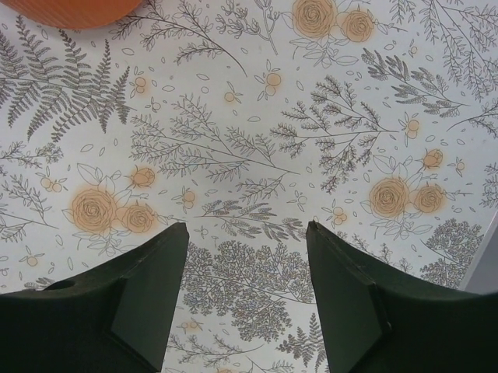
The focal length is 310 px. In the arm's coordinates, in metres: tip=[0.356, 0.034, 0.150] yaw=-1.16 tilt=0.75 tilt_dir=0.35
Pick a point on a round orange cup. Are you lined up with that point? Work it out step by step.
Round orange cup: at (57, 13)
Where the gripper would land, going straight down: (239, 192)
Error right in the image ≈ -0.121 m
Error up in the image ≈ 0.128 m
Image right, in the arm's axes = (cos(yaw), sin(yaw)) = (cos(-1.16), sin(-1.16)) = (0.399, -0.917)
Image up, in the arm's axes = (-sin(yaw), cos(yaw)) = (0.917, 0.399)
Move = error right × image right + error up × image up = -0.121 × (0.399, -0.917) + 0.128 × (0.917, 0.399) = (0.069, 0.162) m
Goal = tip + move = (0.356, 0.034) + (0.069, 0.162) = (0.425, 0.196) m
Length of the move = √(0.069² + 0.162²) = 0.176 m
Lined up (within 0.02 m)? 0.176 ≥ 0.02, so no
